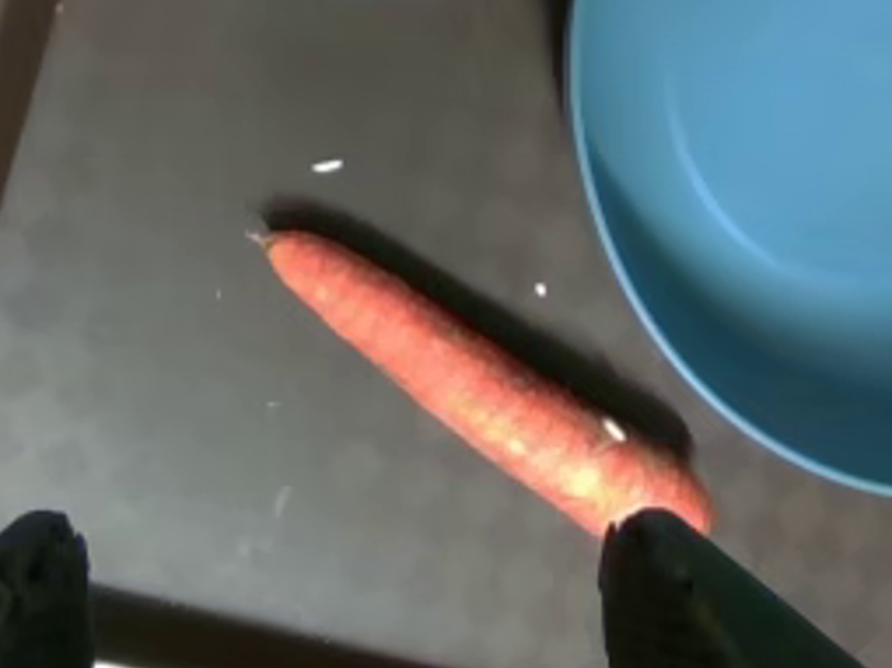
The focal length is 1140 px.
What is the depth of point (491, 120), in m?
0.289
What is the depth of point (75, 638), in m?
0.094
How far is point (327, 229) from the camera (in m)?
0.285
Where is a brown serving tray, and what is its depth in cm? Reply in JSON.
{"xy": [341, 575], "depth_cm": 29.1}
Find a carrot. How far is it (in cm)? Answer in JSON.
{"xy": [603, 477], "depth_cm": 27.0}
